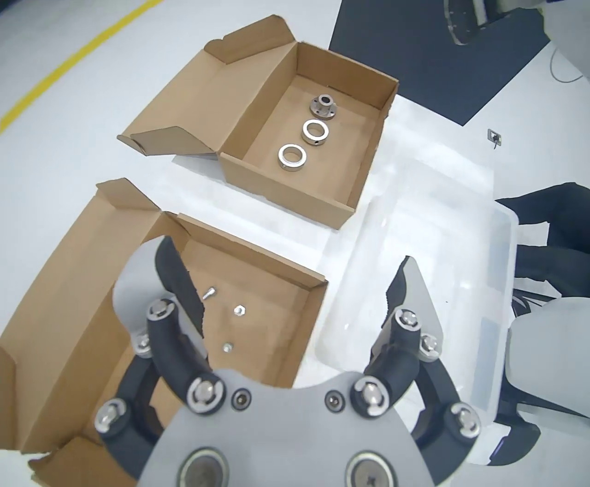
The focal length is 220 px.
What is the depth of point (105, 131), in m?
1.170
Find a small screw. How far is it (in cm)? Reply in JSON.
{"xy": [208, 292], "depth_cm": 31.3}
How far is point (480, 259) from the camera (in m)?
0.353
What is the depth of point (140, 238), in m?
0.270
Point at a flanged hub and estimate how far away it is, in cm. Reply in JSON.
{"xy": [325, 105], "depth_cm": 42.4}
